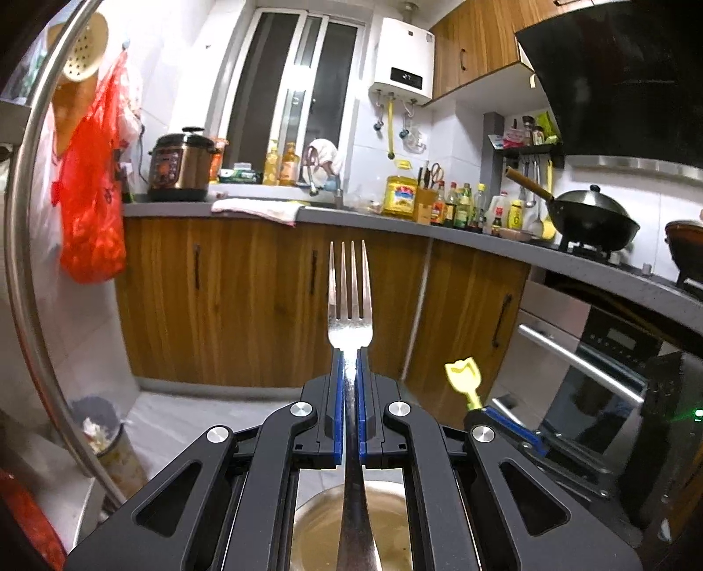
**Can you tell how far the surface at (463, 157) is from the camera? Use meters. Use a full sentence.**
The depth of the surface at (463, 157) is 1.238 meters.

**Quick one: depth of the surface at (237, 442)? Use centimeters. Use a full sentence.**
From where the picture was taken, the surface at (237, 442) is about 6.7 centimeters away.

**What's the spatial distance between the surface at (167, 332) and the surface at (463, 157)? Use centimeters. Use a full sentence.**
The real-world distance between the surface at (167, 332) and the surface at (463, 157) is approximately 159.9 centimeters.

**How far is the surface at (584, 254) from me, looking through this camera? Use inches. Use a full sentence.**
The depth of the surface at (584, 254) is 24.7 inches.

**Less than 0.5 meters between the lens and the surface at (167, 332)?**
No

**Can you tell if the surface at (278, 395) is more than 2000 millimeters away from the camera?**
No

